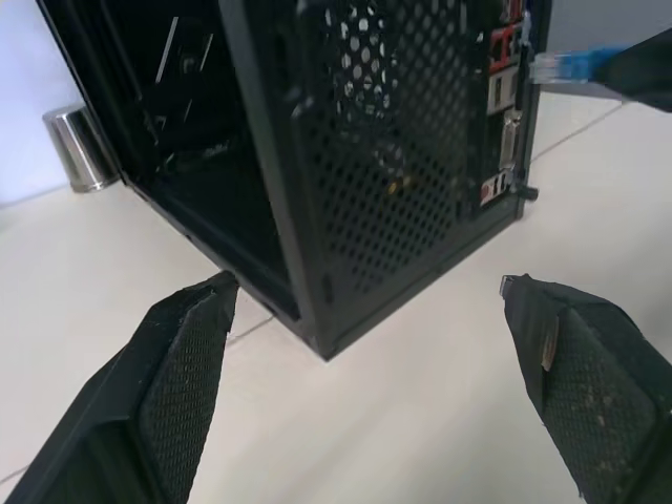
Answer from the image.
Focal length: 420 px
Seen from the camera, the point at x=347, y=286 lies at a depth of 0.214 meters.
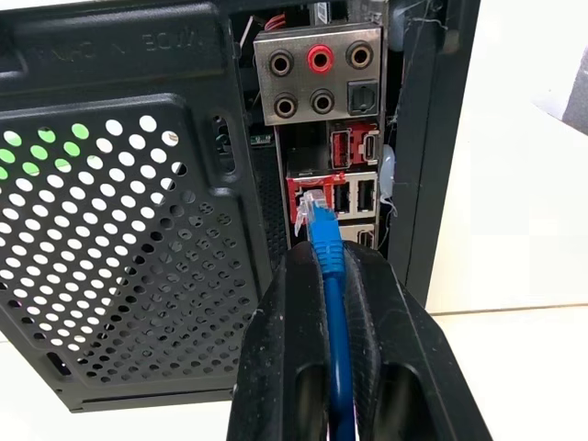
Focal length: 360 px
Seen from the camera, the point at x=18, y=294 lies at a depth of 0.151 meters.
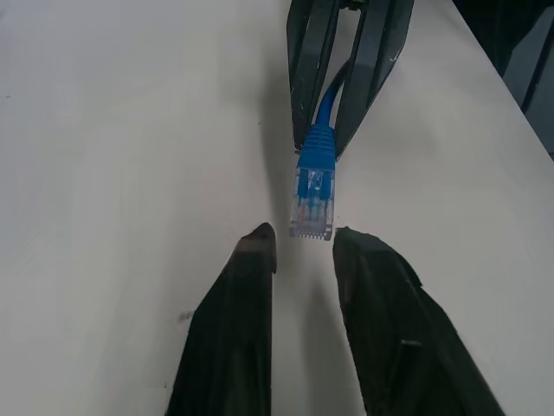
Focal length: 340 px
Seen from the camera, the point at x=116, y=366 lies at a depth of 0.118 meters.
